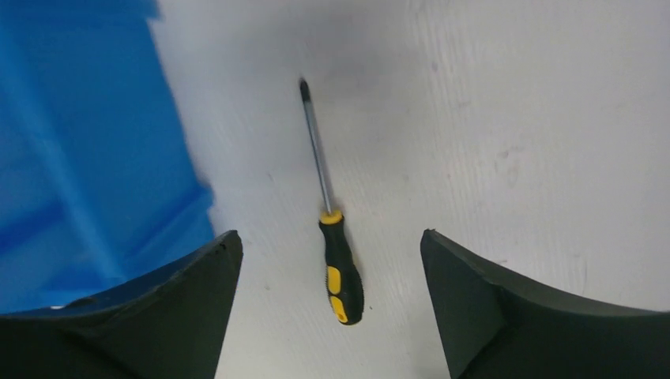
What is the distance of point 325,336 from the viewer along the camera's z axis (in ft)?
1.099

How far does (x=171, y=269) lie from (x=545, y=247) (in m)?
0.275

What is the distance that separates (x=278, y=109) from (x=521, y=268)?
232 millimetres

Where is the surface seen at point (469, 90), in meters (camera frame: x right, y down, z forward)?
(0.092, -0.070, 0.232)

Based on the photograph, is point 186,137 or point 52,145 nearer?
point 52,145

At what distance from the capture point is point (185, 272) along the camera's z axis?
93 mm

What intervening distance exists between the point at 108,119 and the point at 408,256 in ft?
0.759

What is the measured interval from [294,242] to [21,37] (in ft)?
0.691

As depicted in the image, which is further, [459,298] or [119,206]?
[119,206]

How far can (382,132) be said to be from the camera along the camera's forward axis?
9.83 inches

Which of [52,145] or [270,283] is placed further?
[270,283]

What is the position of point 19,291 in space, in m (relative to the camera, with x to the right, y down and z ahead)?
(-0.240, 0.075, 0.257)

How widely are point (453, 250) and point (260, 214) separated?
20.5 centimetres

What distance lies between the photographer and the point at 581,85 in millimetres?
222

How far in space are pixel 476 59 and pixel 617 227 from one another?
0.555 feet

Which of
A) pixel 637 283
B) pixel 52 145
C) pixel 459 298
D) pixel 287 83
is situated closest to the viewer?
pixel 459 298

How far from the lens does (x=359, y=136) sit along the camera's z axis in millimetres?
253

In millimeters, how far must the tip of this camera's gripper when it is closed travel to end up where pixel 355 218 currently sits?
131

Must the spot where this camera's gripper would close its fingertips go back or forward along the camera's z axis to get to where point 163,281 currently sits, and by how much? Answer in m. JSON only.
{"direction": "back", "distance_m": 0.063}

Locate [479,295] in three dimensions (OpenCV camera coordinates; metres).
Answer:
(0.036, 0.026, 0.084)

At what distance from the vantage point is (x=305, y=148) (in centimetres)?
26.1

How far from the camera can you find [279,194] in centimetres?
27.8

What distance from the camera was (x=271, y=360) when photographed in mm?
358

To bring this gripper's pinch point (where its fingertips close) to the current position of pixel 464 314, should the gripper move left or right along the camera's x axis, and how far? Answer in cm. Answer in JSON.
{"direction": "right", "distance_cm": 3.7}

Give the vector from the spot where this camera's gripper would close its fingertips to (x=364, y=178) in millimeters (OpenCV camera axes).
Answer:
(24, -29, 115)

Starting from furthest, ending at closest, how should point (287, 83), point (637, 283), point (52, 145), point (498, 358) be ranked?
point (637, 283) → point (287, 83) → point (52, 145) → point (498, 358)

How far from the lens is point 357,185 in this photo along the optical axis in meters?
0.268
